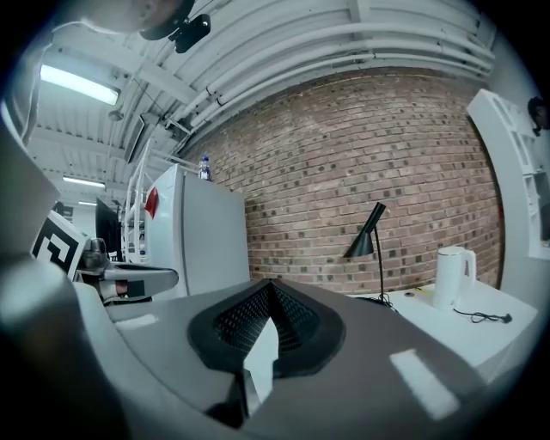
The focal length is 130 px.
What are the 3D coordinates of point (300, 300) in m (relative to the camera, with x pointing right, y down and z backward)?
(0.017, 0.052, -0.073)

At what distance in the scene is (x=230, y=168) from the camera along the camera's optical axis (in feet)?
3.776

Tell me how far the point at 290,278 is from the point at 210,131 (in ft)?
6.086

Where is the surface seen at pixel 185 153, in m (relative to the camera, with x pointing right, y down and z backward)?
(-1.348, -0.984, -1.655)

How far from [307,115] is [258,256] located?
115.2 cm

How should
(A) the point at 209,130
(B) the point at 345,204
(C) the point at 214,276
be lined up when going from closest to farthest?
(C) the point at 214,276, (B) the point at 345,204, (A) the point at 209,130

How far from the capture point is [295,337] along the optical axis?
0.069 m

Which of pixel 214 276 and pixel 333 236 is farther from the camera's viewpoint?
pixel 333 236

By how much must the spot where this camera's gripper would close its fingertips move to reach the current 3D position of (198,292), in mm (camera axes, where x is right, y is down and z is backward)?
(-348, 301, -409)

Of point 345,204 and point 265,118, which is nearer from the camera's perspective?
point 345,204

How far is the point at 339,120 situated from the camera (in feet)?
2.409

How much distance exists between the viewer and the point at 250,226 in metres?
1.001

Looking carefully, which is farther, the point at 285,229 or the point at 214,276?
the point at 285,229

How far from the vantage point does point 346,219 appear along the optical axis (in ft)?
2.309

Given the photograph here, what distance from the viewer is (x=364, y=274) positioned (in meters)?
0.631

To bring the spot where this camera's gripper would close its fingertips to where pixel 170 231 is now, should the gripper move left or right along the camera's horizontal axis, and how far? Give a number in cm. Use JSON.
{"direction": "left", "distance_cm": 41.9}

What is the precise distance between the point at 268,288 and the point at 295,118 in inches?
46.23

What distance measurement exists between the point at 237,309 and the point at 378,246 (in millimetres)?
649

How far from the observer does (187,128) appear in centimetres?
127.3

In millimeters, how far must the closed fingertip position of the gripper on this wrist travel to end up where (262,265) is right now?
882

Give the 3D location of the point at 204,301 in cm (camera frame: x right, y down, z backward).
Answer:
(-4.1, 5.0, -6.6)

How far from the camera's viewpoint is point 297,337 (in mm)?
67

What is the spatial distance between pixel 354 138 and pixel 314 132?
277mm

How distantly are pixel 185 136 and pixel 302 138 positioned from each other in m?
1.574

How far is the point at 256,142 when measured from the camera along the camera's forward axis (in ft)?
3.406

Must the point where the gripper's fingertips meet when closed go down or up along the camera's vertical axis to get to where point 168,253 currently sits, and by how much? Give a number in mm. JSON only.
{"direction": "down", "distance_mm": 103}

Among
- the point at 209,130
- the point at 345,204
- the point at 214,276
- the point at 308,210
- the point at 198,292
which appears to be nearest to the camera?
the point at 198,292
